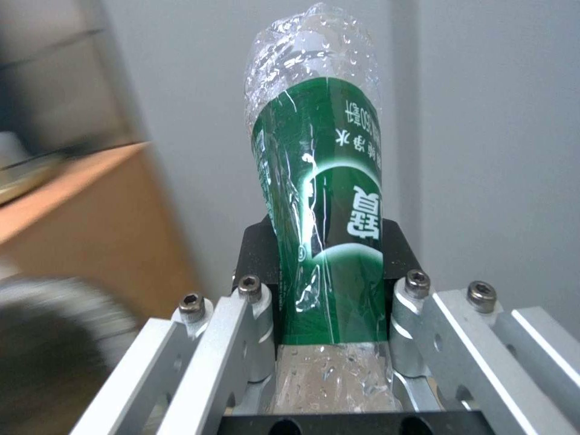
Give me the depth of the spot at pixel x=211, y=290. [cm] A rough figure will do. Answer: about 71 centimetres
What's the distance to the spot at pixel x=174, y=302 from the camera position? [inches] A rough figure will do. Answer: about 26 inches
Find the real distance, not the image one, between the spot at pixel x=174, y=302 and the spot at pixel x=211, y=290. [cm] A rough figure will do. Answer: about 9 centimetres
